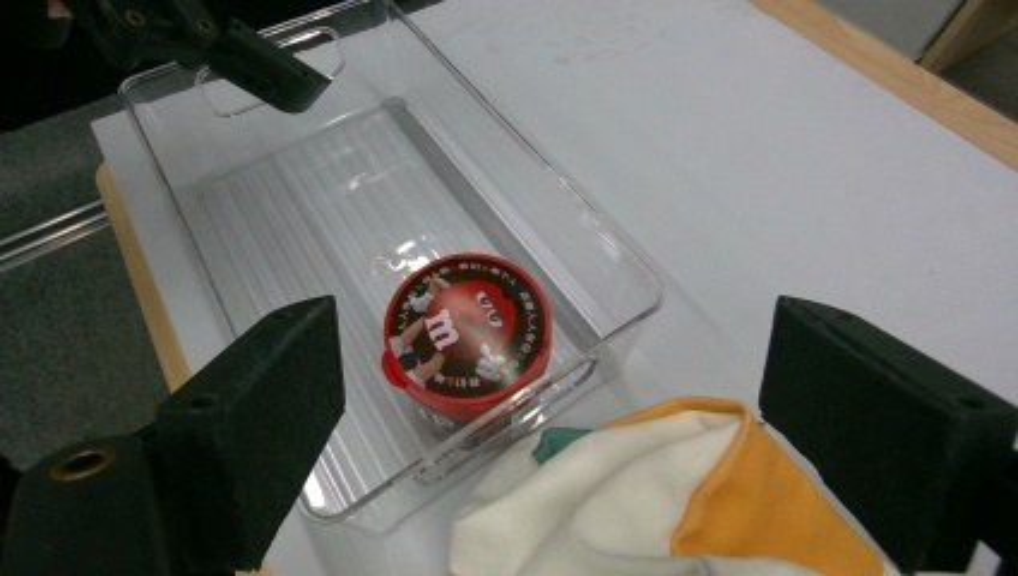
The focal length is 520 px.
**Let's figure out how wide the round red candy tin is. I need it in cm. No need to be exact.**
approx. 7 centimeters

